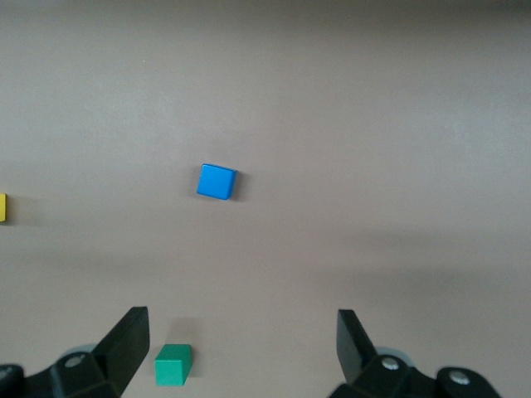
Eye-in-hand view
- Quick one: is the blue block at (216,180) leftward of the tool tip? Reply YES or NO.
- YES
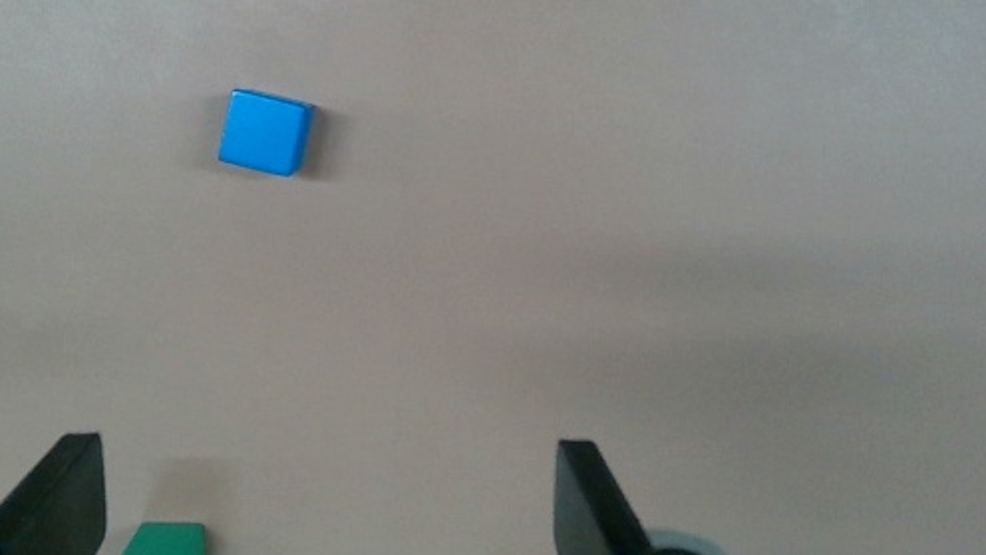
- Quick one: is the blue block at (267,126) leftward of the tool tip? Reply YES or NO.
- YES
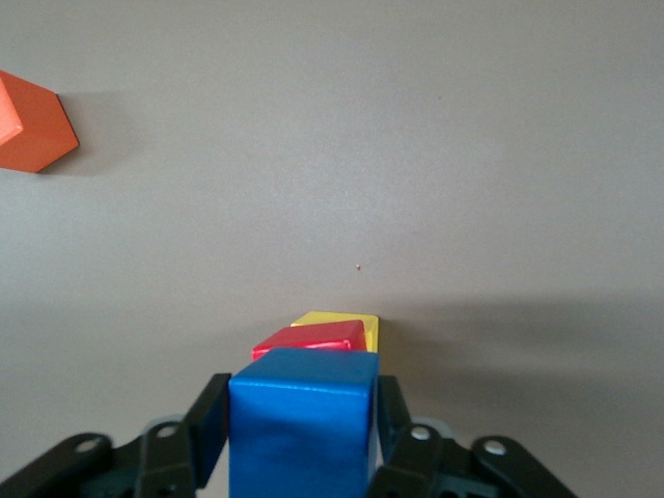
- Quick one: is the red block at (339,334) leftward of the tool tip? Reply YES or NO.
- NO
